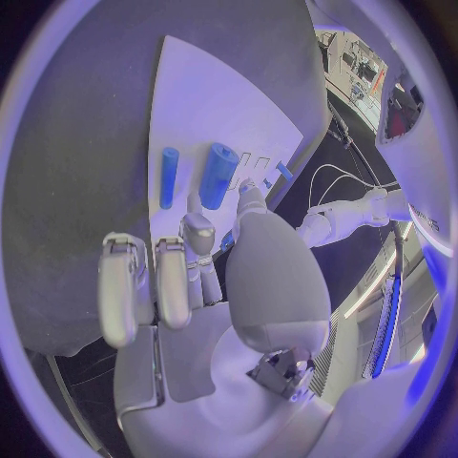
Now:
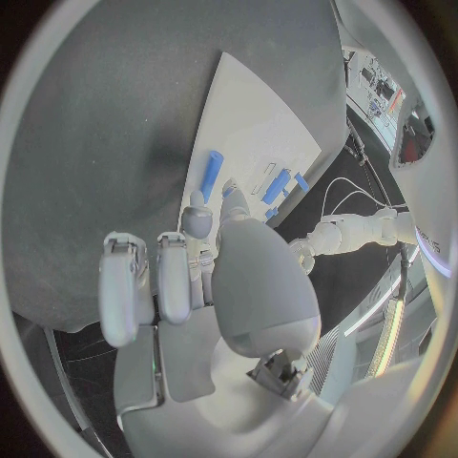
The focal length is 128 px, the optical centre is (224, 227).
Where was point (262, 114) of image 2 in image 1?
[225, 97]
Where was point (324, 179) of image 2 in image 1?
[309, 168]
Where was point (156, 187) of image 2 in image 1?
[116, 195]
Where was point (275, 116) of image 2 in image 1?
[241, 99]
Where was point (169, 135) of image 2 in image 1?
[118, 137]
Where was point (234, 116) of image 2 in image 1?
[189, 103]
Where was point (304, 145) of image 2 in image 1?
[283, 131]
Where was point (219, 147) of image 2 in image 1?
[175, 142]
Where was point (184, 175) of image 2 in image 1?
[144, 177]
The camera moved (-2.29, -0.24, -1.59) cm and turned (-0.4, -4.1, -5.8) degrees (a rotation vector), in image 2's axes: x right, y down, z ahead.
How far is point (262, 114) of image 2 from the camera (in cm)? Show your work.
Match in image 1: (225, 97)
Lens distortion: too large to triangulate
Estimated depth ≈ 11.3 cm
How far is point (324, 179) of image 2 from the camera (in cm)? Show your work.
Match in image 1: (309, 168)
Lens distortion: too large to triangulate
Estimated depth ≈ 61.3 cm
